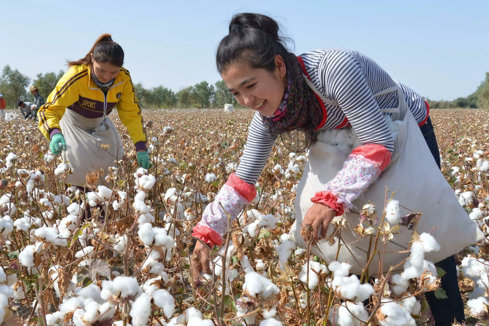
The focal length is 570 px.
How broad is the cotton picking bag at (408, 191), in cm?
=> 64.4 centimeters
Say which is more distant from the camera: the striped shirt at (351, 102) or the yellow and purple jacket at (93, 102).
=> the yellow and purple jacket
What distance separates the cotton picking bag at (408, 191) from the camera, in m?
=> 1.861 meters
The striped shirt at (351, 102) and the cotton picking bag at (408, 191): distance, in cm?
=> 34.7 centimeters
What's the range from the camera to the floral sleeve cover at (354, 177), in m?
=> 1.797 meters
